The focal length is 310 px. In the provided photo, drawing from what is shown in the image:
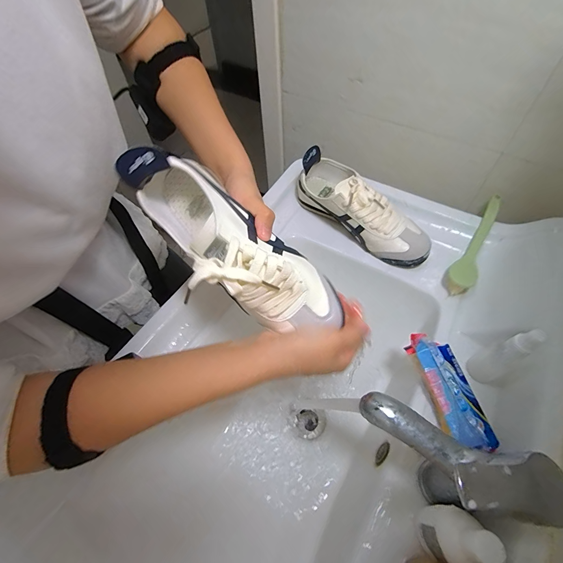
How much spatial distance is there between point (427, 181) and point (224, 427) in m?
0.593

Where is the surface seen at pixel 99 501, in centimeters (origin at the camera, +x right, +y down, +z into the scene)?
(-21.8, 26.3, 36.7)

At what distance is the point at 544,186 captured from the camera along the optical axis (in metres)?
0.505

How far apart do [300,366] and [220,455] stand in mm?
284

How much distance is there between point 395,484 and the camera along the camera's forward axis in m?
0.352

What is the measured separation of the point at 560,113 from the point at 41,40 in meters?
0.604

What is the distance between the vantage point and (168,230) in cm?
30.7

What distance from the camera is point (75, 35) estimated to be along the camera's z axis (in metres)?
0.231

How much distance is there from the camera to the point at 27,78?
0.206 meters

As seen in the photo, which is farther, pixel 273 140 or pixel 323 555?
pixel 273 140

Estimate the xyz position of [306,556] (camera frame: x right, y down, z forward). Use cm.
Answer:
(3.2, 34.4, 38.3)

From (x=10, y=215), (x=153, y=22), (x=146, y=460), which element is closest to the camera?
(x=10, y=215)

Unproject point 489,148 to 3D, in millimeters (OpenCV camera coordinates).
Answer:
(351, -224, 517)

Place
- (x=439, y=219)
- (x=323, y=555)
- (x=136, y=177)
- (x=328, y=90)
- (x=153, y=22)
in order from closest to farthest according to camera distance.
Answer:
(x=136, y=177) → (x=153, y=22) → (x=323, y=555) → (x=439, y=219) → (x=328, y=90)

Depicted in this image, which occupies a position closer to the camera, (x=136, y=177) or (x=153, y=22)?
(x=136, y=177)

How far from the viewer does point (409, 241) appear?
1.582 ft

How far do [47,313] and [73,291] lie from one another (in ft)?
0.121

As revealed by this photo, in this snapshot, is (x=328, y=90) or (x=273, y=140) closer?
(x=328, y=90)

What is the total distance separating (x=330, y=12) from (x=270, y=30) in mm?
127

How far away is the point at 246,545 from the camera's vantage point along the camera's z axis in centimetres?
38.3

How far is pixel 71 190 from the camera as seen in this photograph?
26.5 cm

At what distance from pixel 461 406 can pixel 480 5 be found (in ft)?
1.683

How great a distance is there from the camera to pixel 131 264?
1.562 ft
